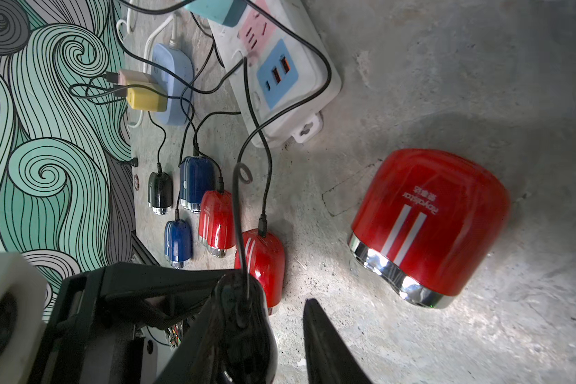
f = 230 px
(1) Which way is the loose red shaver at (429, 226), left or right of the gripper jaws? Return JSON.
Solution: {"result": "right"}
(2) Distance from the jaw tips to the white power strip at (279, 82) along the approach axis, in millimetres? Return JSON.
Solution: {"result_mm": 117}
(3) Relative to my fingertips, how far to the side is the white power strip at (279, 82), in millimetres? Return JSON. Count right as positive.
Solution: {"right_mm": 14}
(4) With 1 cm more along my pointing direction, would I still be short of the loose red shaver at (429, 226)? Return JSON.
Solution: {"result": true}
